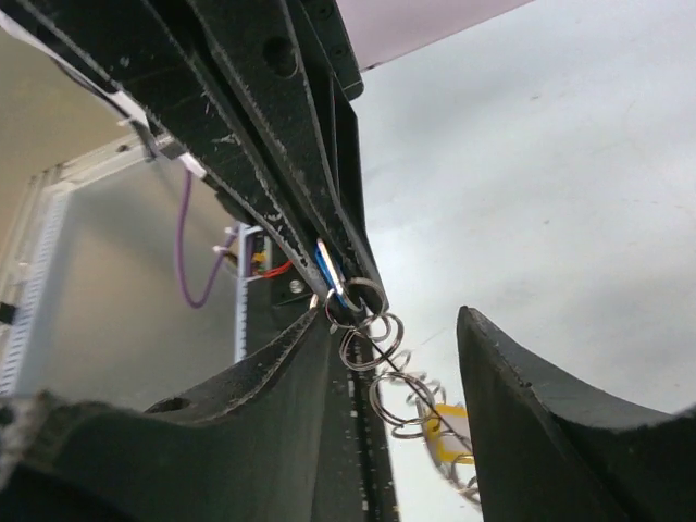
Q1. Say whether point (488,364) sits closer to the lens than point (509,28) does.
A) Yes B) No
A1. A

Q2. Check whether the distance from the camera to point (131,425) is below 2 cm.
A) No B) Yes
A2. A

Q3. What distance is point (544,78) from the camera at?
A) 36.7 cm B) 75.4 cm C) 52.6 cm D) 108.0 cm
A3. C

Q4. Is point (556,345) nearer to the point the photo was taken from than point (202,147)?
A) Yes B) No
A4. B

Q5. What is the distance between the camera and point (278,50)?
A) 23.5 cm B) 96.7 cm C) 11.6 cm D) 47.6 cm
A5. C

